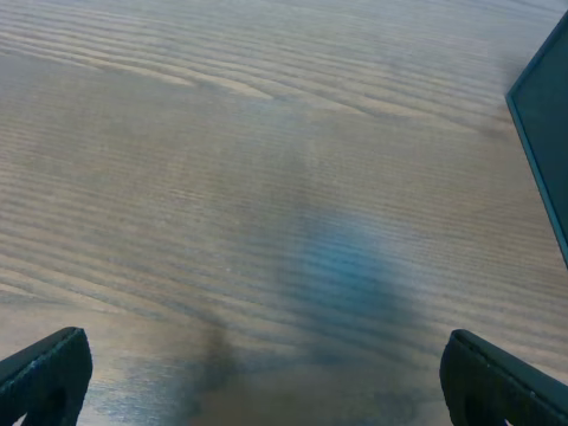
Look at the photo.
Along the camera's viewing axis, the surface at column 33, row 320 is 18.5 cm out.
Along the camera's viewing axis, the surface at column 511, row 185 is 27.3 cm out.
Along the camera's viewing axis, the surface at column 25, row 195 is 22.3 cm out.
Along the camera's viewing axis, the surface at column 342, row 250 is 22.9 cm out.
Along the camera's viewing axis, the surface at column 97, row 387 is 17.3 cm out.
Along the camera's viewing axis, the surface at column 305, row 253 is 22.5 cm out.
